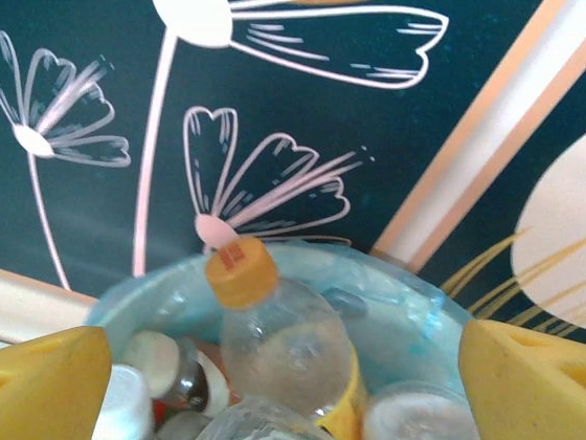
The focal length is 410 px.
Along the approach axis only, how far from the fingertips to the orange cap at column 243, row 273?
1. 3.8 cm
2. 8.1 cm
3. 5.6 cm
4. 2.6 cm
2. 8.1 cm
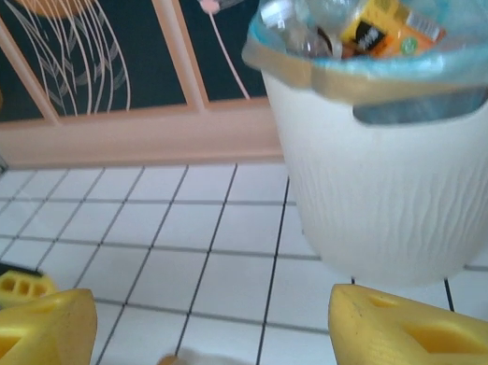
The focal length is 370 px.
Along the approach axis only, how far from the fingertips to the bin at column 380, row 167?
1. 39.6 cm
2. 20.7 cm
2. 20.7 cm
